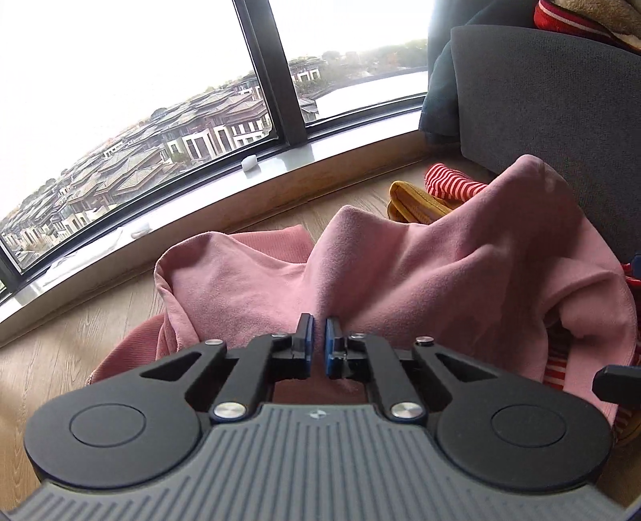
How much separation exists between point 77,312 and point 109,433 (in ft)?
2.121

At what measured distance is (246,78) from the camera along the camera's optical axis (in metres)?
0.532

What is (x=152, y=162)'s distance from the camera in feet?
1.885

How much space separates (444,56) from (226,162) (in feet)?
1.614

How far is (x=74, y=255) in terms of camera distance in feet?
1.789

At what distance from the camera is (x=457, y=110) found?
41.8 cm

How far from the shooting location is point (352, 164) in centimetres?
54.8

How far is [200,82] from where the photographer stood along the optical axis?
1.649ft

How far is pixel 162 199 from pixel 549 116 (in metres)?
0.718

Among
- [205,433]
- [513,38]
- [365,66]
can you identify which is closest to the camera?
[205,433]

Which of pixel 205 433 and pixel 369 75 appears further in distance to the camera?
pixel 369 75

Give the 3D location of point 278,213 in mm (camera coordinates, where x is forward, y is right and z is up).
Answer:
(546, -80, 74)

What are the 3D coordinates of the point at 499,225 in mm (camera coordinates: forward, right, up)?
(167, 114, 18)

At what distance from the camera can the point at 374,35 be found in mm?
539

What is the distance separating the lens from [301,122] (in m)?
0.593

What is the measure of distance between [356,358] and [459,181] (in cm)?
33.0

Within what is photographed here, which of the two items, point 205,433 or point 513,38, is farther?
point 513,38

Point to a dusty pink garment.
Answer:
(440, 272)
